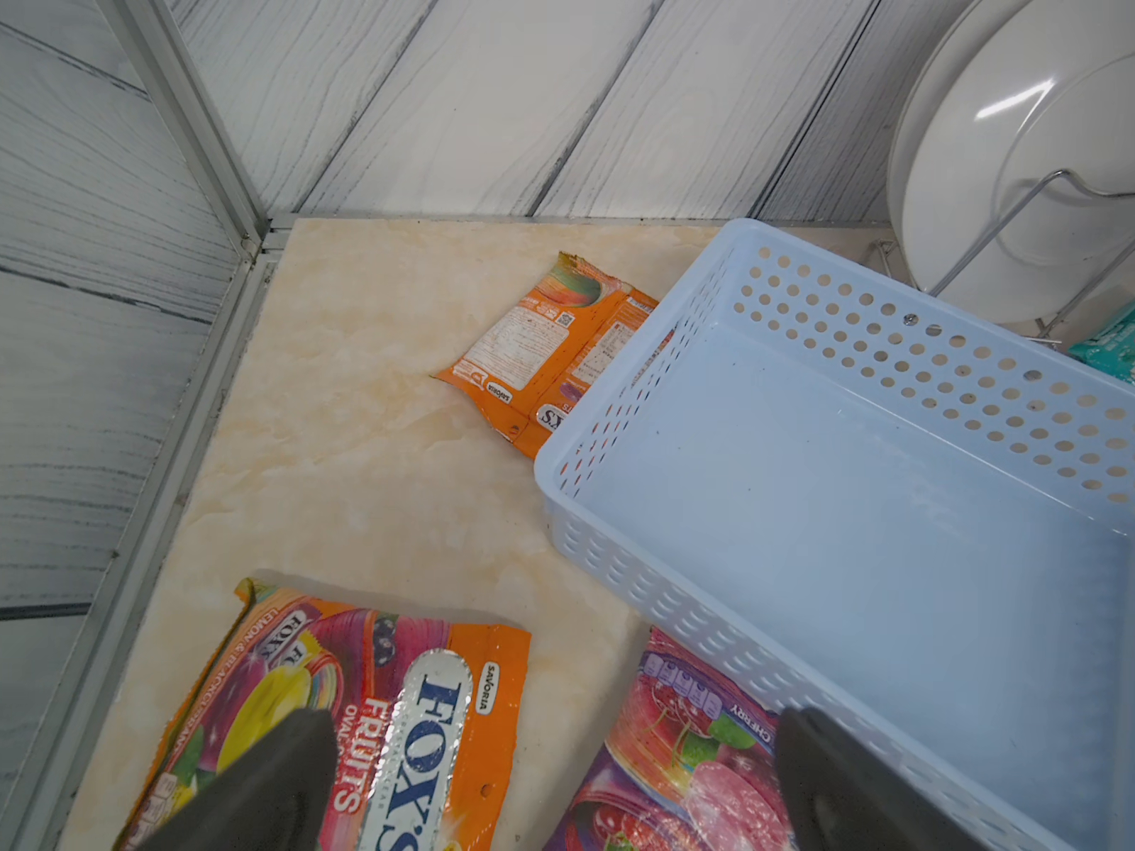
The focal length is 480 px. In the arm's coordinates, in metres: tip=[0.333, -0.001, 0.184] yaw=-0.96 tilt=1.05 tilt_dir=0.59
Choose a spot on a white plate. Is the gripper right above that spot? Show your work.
White plate: pixel (1080, 93)
Spot straight below the gripper: (526, 757)
Offset right in the picture ~ 0.304 m
Offset up in the picture ~ 0.294 m
Picture right, in the arm's axes = (cos(yaw), sin(yaw)) = (cos(-0.96), sin(-0.96)) = (0.574, -0.819)
Picture up, in the arm's axes = (-sin(yaw), cos(yaw)) = (0.819, 0.574)
Move = offset right * picture right + offset up * picture up = 0.304 * (0.574, -0.819) + 0.294 * (0.819, 0.574) = (0.415, -0.080) m
Target = tip + move = (0.333, -0.001) + (0.415, -0.080) = (0.748, -0.081) m
Distance to move = sqrt(0.415**2 + (-0.080)**2) = 0.423 m
Lined up (within 0.02 m)? 0.423 >= 0.02, so no
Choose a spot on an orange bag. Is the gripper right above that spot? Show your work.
Orange bag: pixel (535, 362)
Spot straight below the gripper: (526, 757)
Offset right in the picture ~ 0.003 m
Offset up in the picture ~ 0.224 m
Picture right, in the arm's axes = (cos(yaw), sin(yaw)) = (cos(-0.96), sin(-0.96)) = (0.574, -0.819)
Picture up, in the arm's axes = (-sin(yaw), cos(yaw)) = (0.819, 0.574)
Move = offset right * picture right + offset up * picture up = 0.003 * (0.574, -0.819) + 0.224 * (0.819, 0.574) = (0.185, 0.126) m
Target = tip + move = (0.333, -0.001) + (0.185, 0.126) = (0.518, 0.125) m
Distance to move = sqrt(0.185**2 + 0.126**2) = 0.224 m
Lined up (within 0.02 m)? 0.224 >= 0.02, so no
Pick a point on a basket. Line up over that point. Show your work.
Basket: pixel (890, 506)
Spot straight below the gripper: (526, 757)
Offset right in the picture ~ 0.233 m
Offset up in the picture ~ 0.130 m
Picture right, in the arm's axes = (cos(yaw), sin(yaw)) = (cos(-0.96), sin(-0.96)) = (0.574, -0.819)
Picture up, in the arm's axes = (-sin(yaw), cos(yaw)) = (0.819, 0.574)
Move = offset right * picture right + offset up * picture up = 0.233 * (0.574, -0.819) + 0.130 * (0.819, 0.574) = (0.240, -0.116) m
Target = tip + move = (0.333, -0.001) + (0.240, -0.116) = (0.573, -0.117) m
Distance to move = sqrt(0.240**2 + (-0.116)**2) = 0.267 m
Lined up before moving (within 0.02 m)? 0.267 >= 0.02, so no
